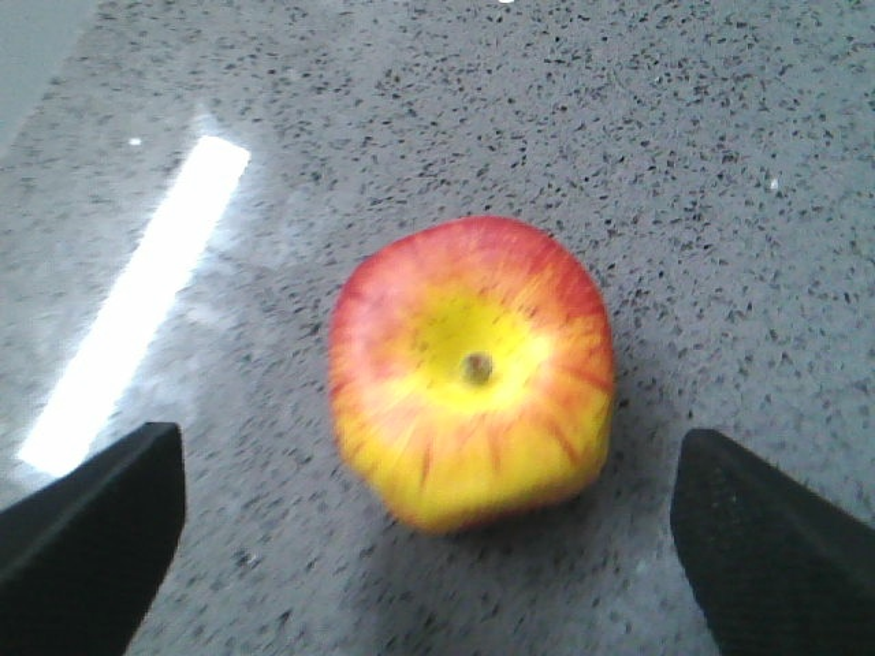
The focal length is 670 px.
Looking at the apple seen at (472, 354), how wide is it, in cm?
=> It's about 6.3 cm across.
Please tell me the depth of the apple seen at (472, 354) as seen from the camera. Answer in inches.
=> Estimated at 5.7 in.
